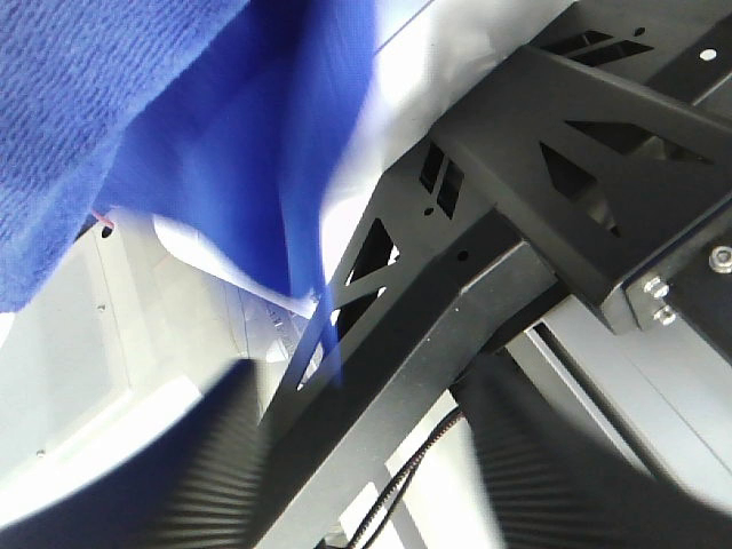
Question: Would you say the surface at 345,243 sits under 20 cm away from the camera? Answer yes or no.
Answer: no

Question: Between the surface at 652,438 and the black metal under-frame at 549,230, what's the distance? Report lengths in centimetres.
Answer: 14.1

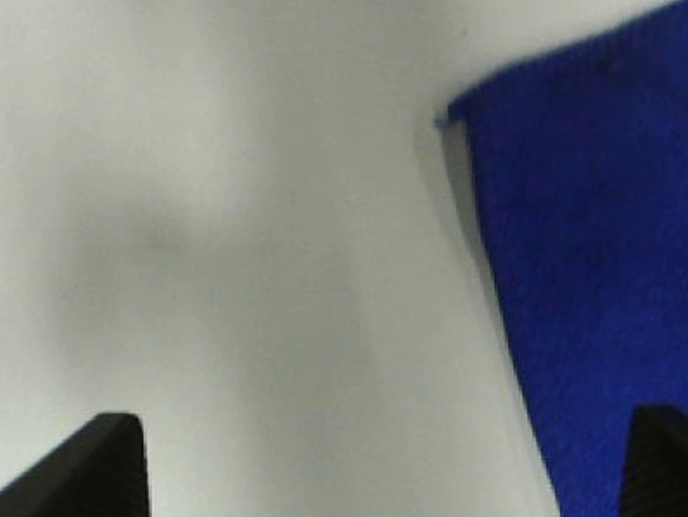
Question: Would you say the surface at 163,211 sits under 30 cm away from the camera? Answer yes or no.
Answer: yes

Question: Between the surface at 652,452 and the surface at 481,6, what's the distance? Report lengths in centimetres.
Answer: 10.5

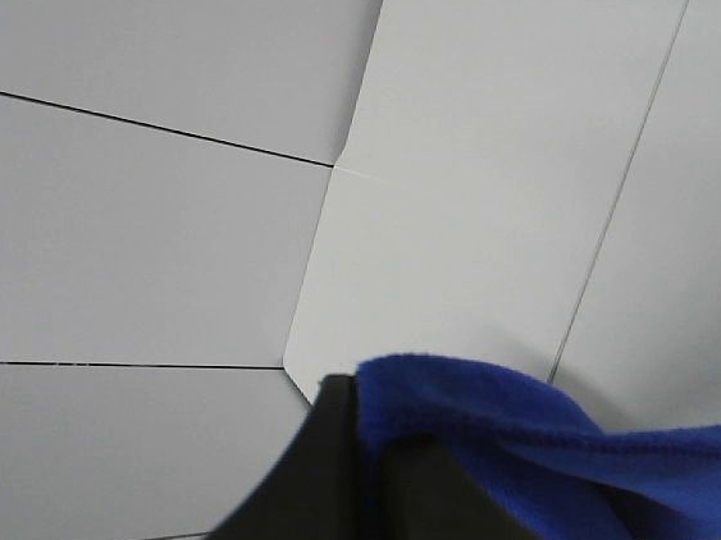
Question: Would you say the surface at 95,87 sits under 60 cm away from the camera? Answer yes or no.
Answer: no

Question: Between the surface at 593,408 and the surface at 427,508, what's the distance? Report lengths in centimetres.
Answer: 60.9

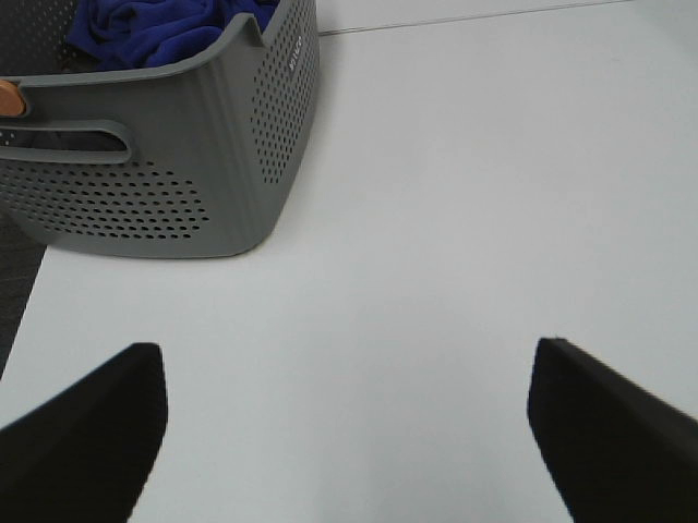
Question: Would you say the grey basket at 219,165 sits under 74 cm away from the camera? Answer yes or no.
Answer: yes

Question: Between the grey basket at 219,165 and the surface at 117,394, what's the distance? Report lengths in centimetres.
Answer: 30.0

